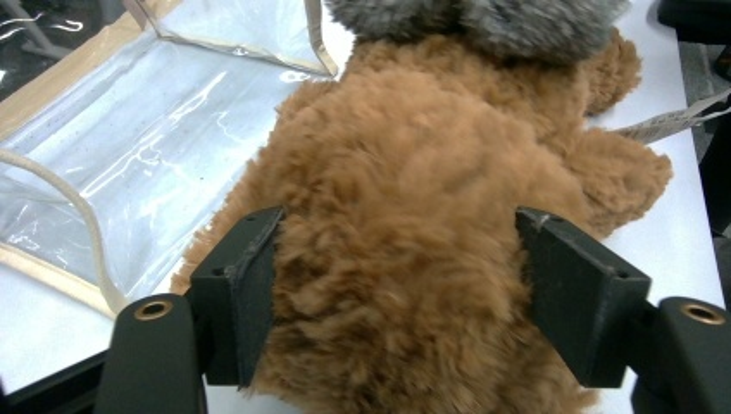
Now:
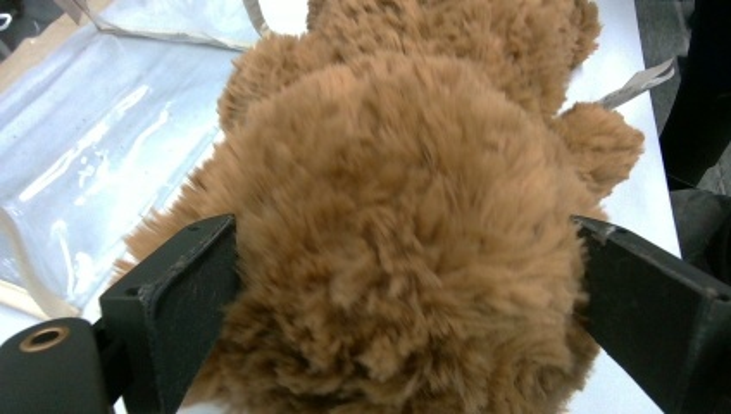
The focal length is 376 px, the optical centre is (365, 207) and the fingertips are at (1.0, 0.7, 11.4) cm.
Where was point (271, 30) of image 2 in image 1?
[327, 52]
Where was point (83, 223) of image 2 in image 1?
[140, 224]
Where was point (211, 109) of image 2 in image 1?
[264, 123]
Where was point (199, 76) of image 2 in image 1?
[253, 90]
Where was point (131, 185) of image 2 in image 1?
[187, 190]
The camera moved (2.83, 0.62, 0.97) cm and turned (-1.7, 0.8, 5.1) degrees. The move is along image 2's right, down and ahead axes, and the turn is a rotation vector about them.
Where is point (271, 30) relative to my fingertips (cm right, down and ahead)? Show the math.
Same point in image 1: (327, 52)
Lens distortion: small
Without the rotation = (327, 52) rotated by (1.7, -0.8, -5.1) degrees = (307, 43)
Disparity in x = 307 - 271 = 36 px
Pixels from centre = 307 - 365 = -58 px
Depth = (focal length · move right - pixels from centre · move ahead) / disparity = (376 · 2.83 - (-58) · 0.97) / 36 = (1064.08 - (-56.26)) / 36 = 1120.34 / 36 = 31.1 cm
Right of the camera ≈ -7.9 cm
Down from the camera ≈ -14.8 cm
Offset = (right, down, depth) - fingertips = (-7.9, -14.8, 31.1) - (1.0, 0.7, 11.4) = (-8.9, -15.5, 19.7) cm
Between the fingers? no
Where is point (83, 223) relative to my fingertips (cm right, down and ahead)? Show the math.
Same point in image 1: (140, 224)
Lens distortion: small
Without the rotation = (140, 224) rotated by (1.7, -0.8, -5.1) degrees = (135, 233)
Disparity in x = 135 - 83 = 52 px
Pixels from centre = 135 - 365 = -230 px
Depth = (focal length · move right - pixels from centre · move ahead) / disparity = (376 · 2.83 - (-230) · 0.97) / 52 = (1064.08 - (-223.1)) / 52 = 1287.18 / 52 = 24.8 cm
Right of the camera ≈ -18.9 cm
Down from the camera ≈ 1.1 cm
Offset = (right, down, depth) - fingertips = (-18.9, 1.1, 24.8) - (1.0, 0.7, 11.4) = (-19.9, 0.4, 13.4) cm
Between the fingers? no
